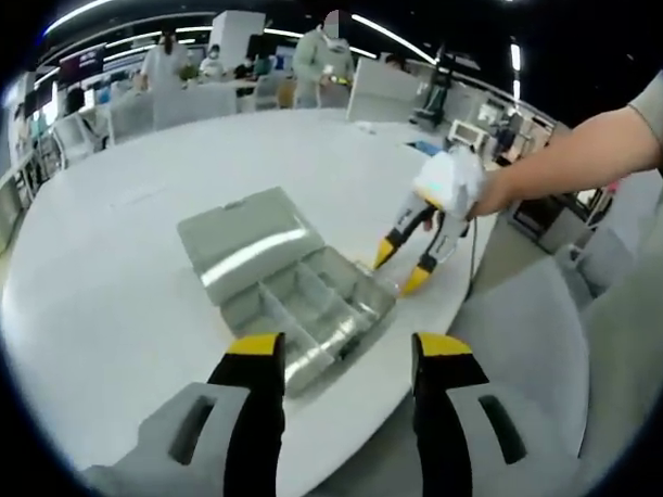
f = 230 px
The distance between the camera and the spot at (208, 73) comes out to 2077 mm.
The camera sees the spot at (307, 311) at a depth of 278 mm.
The estimated depth of the spot at (533, 238) from the camera is 2137 mm.
The spot at (276, 102) is farther from the camera than the spot at (187, 397) by 2343 mm.
Going straight from the spot at (533, 238) to the spot at (360, 117) covers 2740 mm.
The segment joining the spot at (187, 397) and the spot at (208, 73) has a length of 3506 mm.
The depth of the spot at (360, 117) is 1098 mm.
distance from the spot at (357, 270) to the spot at (276, 102) is roughly 2890 mm
